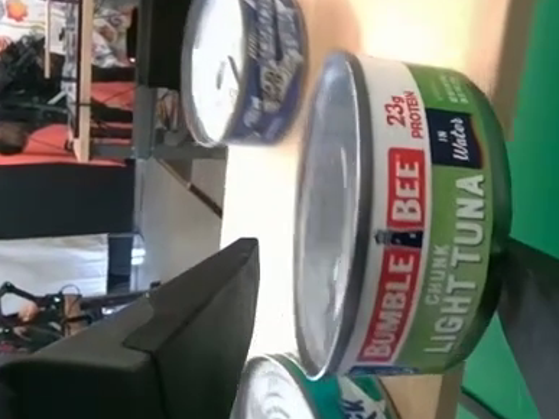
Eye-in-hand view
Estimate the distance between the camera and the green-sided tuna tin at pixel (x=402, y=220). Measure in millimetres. 91
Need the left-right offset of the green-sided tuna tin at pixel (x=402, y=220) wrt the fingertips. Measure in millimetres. right 3
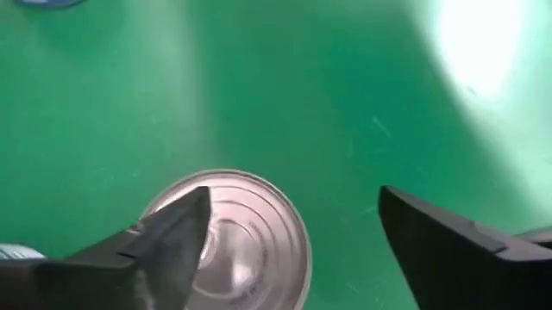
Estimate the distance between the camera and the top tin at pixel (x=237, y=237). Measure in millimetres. 165
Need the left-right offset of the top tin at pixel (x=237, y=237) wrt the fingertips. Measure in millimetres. left 32
